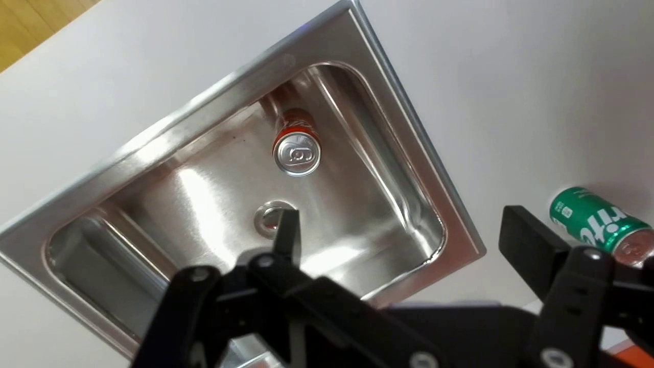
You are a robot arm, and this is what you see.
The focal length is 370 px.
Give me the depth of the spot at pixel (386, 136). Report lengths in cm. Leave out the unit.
47.5
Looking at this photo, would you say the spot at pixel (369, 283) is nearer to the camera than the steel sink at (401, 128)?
No.
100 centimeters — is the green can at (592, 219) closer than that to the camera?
Yes.
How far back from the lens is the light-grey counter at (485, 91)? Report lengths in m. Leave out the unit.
0.411
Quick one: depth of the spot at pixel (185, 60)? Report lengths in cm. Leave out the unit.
36.1
